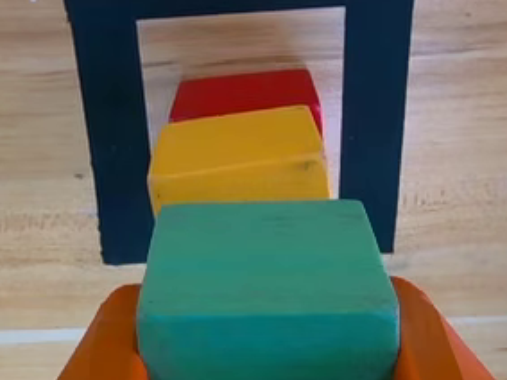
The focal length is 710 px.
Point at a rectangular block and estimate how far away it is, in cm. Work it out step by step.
Position in the image: (267, 305)
Edge pixels: (140, 348), (396, 341)
Size in pixels = sqrt((396 - 140)^2 + (348 - 341)^2) = 256 px
Real size: about 4.0 cm
Depth = focal length * real size / size in pixels = 710 * 4.0 / 256 = 11.1 cm
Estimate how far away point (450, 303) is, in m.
0.255
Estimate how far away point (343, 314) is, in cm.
10.8
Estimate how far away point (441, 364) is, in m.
0.107
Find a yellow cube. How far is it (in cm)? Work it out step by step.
Position in the image: (264, 155)
Edge pixels: (151, 165), (322, 151)
Size in pixels = sqrt((322 - 151)^2 + (165 - 151)^2) = 172 px
Real size: about 3.8 cm
Depth = focal length * real size / size in pixels = 710 * 3.8 / 172 = 15.7 cm
